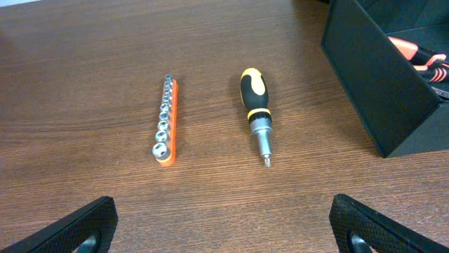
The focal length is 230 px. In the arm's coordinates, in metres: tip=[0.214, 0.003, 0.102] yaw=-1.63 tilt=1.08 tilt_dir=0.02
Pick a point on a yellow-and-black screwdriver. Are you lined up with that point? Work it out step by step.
Yellow-and-black screwdriver: pixel (253, 87)
Spot straight below the gripper: (240, 247)
Offset right in the picture ≈ 0.021 m
Offset up in the picture ≈ 0.152 m
Picture right, in the arm's axes = (cos(yaw), sin(yaw)) = (cos(-1.63), sin(-1.63)) = (-0.059, -0.998)
Picture up, in the arm's axes = (-sin(yaw), cos(yaw)) = (0.998, -0.059)
Move = offset right · picture right + offset up · picture up = 0.021 · (-0.059, -0.998) + 0.152 · (0.998, -0.059) = (0.150, -0.030) m
Target = tip + move = (0.214, 0.003) + (0.150, -0.030) = (0.364, -0.027) m
Distance to move = √(0.150² + (-0.030)²) = 0.153 m
Lined up (within 0.02 m)? 0.153 ≥ 0.02, so no
